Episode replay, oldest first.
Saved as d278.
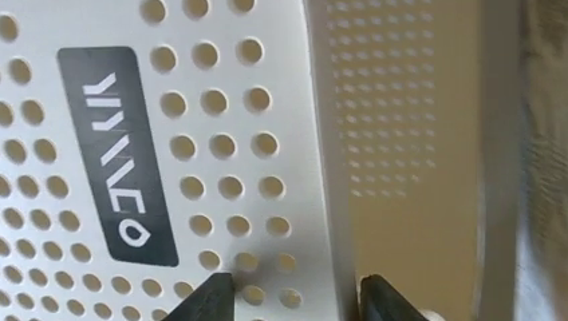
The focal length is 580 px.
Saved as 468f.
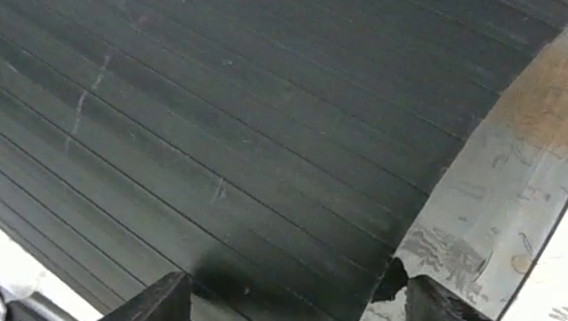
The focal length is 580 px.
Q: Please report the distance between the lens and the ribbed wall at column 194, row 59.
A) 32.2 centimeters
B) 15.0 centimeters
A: B
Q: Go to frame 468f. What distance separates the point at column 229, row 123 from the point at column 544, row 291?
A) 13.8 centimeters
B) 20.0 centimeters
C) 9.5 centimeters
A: B
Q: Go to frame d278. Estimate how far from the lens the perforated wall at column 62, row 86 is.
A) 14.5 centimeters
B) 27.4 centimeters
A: A
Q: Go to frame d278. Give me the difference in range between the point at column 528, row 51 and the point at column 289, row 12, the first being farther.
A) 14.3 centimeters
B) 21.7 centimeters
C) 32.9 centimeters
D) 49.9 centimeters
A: B
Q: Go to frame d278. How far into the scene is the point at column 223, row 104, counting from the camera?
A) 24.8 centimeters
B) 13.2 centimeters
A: B
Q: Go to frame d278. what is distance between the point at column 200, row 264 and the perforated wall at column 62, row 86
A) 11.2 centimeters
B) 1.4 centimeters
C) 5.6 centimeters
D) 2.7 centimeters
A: C
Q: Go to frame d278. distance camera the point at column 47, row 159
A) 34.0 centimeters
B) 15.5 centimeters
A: B
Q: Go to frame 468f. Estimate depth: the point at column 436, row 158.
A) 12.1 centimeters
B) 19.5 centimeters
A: A
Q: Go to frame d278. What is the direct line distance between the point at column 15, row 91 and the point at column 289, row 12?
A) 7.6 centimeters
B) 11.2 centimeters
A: A
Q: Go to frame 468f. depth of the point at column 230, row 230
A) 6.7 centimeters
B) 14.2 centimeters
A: B
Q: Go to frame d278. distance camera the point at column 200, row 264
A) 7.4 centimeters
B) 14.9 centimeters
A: B
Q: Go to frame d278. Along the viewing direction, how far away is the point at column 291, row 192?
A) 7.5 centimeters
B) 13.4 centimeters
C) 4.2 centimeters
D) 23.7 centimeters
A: B
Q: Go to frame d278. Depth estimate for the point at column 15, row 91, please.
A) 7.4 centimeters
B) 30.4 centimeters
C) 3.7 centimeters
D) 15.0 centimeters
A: D
